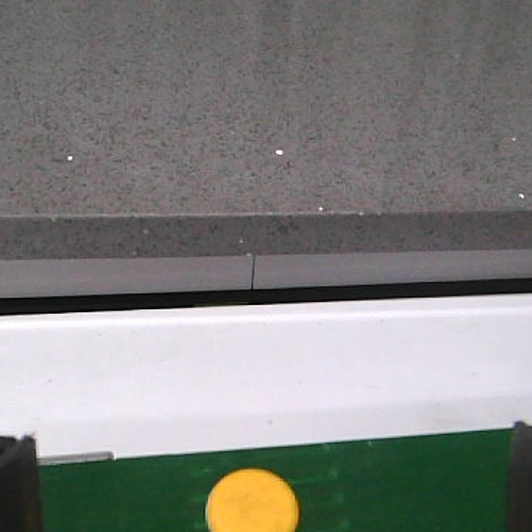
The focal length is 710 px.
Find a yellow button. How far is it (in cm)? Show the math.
Pixel: (250, 512)
Edges: (206, 512), (298, 512)
Apparent size = 298 − 206 = 92 px
Actual size ≈ 3.8 cm
Distance = focal length × actual size ÷ apparent size = 710 × 3.8 ÷ 92 = 29.3 cm
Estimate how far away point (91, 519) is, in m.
0.362
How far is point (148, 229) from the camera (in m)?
0.500
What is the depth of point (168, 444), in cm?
47.5
